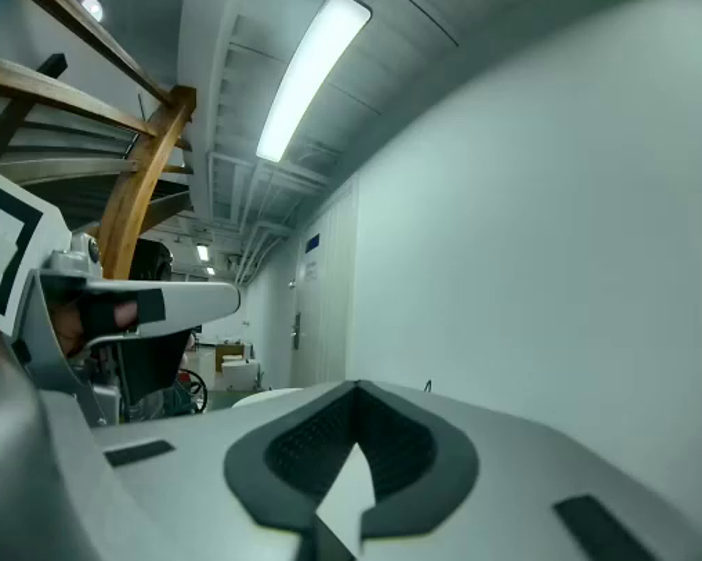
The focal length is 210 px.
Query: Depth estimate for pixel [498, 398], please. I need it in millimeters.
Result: Close to 473 mm.
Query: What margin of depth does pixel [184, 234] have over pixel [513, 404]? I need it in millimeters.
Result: Estimated 1986 mm.
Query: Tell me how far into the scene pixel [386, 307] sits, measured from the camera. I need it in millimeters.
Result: I'd say 898 mm.
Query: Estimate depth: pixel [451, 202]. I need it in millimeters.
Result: I'd say 681 mm.
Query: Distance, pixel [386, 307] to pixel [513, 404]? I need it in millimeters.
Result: The distance is about 590 mm.
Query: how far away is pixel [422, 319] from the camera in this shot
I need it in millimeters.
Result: I'd estimate 735 mm.
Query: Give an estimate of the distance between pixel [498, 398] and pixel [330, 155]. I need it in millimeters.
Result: Straight line: 1757 mm.
